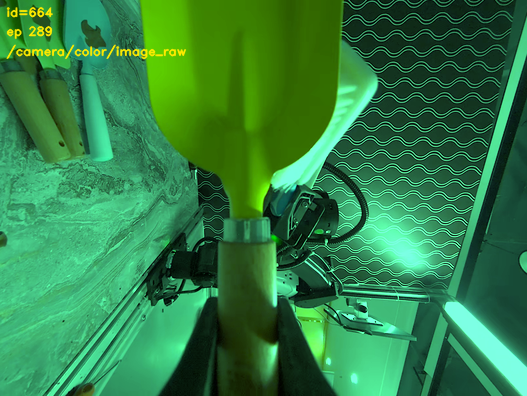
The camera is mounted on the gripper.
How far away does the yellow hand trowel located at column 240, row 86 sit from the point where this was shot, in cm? That's 8.5 cm.
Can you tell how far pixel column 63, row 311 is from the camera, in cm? I'd say 26.7 cm.
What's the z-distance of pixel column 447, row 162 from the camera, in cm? Roughly 74.9 cm from the viewpoint.
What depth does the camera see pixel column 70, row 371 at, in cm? 28.4 cm.
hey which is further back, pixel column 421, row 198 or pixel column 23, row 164 Pixel column 421, row 198, by depth.
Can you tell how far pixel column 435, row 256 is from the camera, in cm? 86.2 cm.
